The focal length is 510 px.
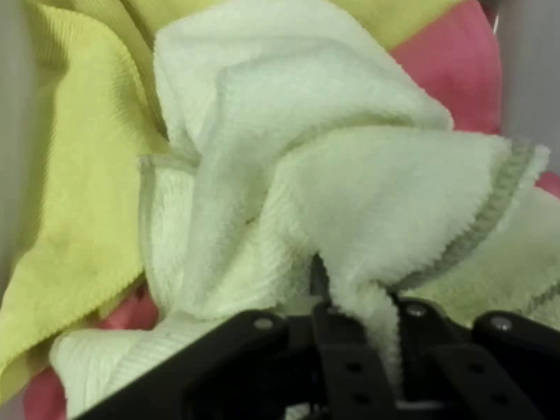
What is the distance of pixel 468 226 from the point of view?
13.1 cm

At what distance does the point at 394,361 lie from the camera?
12.1 cm

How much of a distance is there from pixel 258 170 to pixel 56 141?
0.377 ft

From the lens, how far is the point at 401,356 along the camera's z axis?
0.122 metres

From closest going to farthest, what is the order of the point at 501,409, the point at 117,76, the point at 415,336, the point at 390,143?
1. the point at 501,409
2. the point at 415,336
3. the point at 390,143
4. the point at 117,76

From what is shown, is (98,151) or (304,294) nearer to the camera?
(304,294)

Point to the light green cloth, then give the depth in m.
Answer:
[335, 97], 0.150 m

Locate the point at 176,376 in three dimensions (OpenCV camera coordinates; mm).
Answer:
(-20, 33, 100)

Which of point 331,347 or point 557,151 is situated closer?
point 331,347

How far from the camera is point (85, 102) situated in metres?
0.216

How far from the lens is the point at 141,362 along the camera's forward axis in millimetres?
141

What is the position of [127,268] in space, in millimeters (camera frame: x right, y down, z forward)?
(-65, 25, 216)

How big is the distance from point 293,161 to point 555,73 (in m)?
0.143

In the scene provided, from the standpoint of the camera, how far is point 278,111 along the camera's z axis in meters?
0.152

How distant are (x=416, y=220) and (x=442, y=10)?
12.4 cm

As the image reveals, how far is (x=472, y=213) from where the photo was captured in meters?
0.131

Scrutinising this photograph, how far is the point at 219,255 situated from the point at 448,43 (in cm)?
13.0

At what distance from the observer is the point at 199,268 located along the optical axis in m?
0.157
